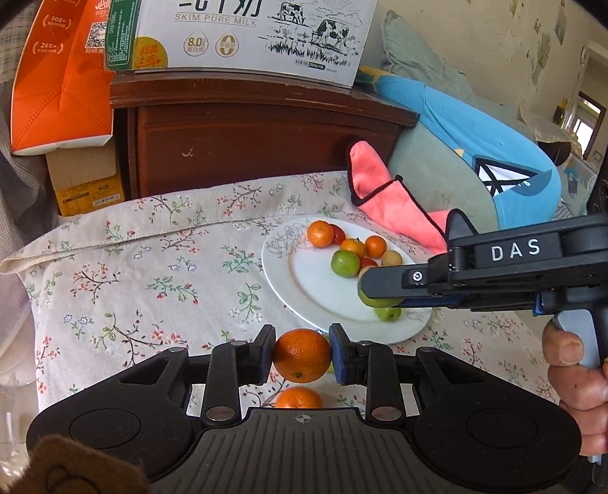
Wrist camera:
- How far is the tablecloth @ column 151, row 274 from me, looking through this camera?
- Roughly 25.8 cm
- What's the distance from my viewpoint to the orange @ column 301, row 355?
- Roughly 13.0 cm
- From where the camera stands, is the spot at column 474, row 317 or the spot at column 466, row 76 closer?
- The spot at column 474, row 317
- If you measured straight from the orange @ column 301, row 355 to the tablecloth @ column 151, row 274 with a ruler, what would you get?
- Roughly 20.3 cm
